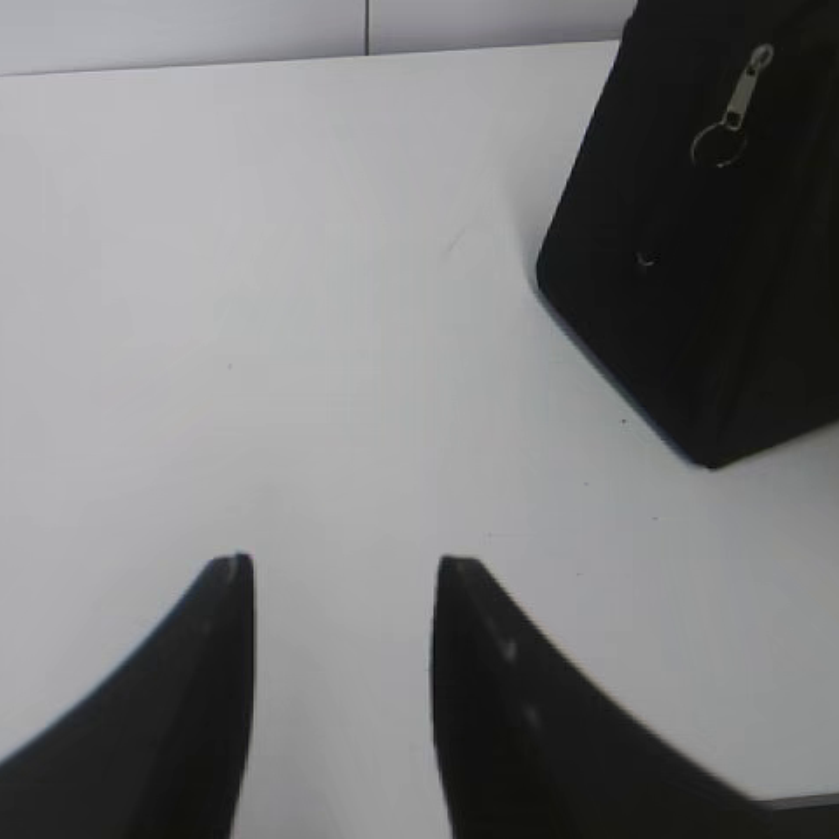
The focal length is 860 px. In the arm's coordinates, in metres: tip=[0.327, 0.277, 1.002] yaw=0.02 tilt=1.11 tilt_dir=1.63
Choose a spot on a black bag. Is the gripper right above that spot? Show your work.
Black bag: pixel (708, 245)
Where the gripper would land: below the image
Gap right in the image ≈ 0.151 m
Gap up in the image ≈ 0.244 m
Image right, in the arm's axes = (cos(yaw), sin(yaw)) = (cos(0.02), sin(0.02)) = (1.000, 0.020)
Image up, in the arm's axes = (-sin(yaw), cos(yaw)) = (-0.020, 1.000)
Move = gap right · image right + gap up · image up = 0.151 · (1.000, 0.020) + 0.244 · (-0.020, 1.000) = (0.146, 0.247) m
Target = tip + move = (0.327, 0.277) + (0.146, 0.247) = (0.473, 0.524) m
Length of the move = √(0.146² + 0.247²) = 0.287 m
Lined up (within 0.02 m)? 0.287 ≥ 0.02, so no
